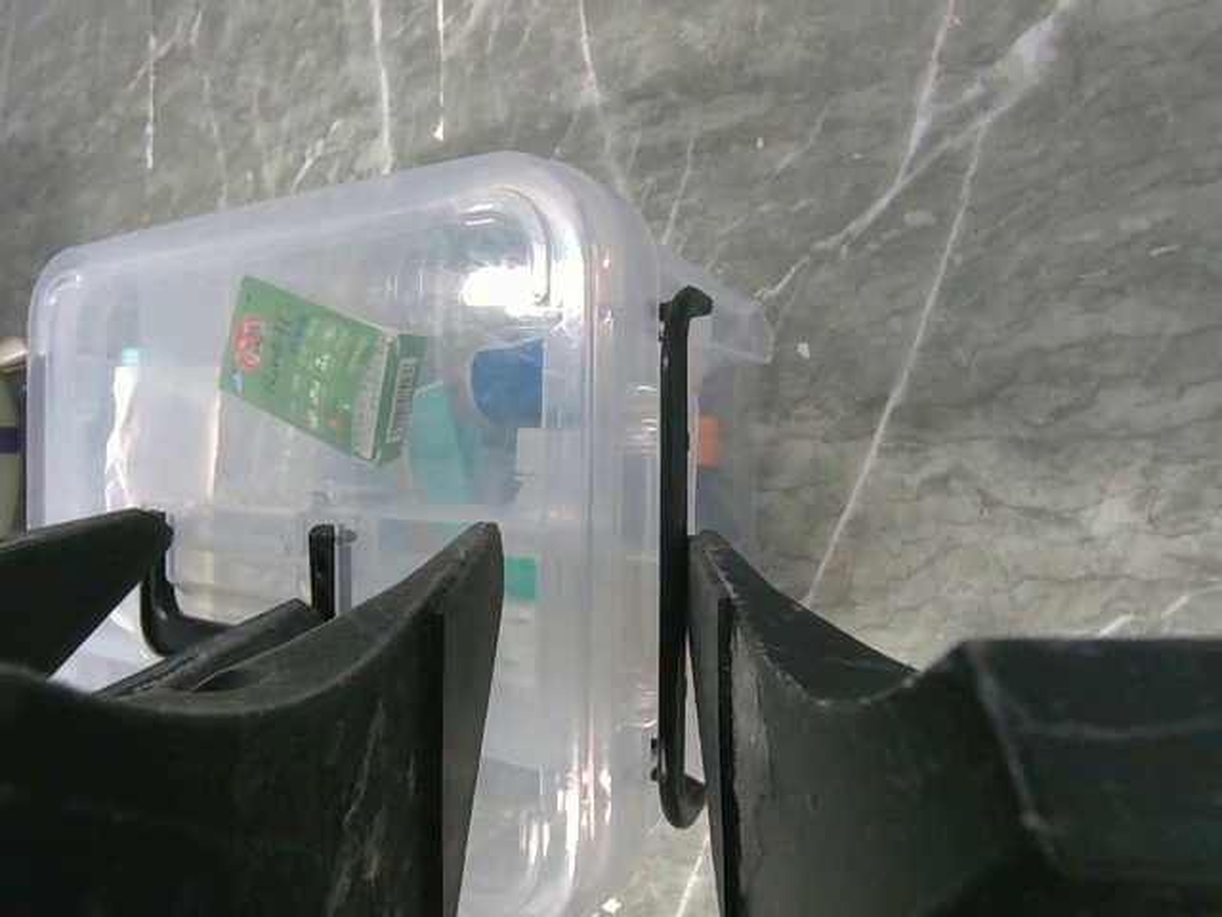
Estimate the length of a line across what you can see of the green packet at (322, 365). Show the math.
Real span: about 3.1 cm
Opposite edges: (300, 428), (340, 314)
Apparent span = sqrt((340 - 300)^2 + (428 - 314)^2) = 121 px
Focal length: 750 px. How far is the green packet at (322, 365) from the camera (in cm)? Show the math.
Distance from the camera = focal length * real span / apparent span = 750 * 3.1 / 121 = 19.2 cm
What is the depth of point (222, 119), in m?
0.405
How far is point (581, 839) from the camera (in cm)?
14.7
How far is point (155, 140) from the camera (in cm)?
43.5
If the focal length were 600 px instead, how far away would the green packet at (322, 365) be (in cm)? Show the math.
Distance from the camera = focal length * real span / apparent span = 600 * 3.1 / 121 = 15.4 cm
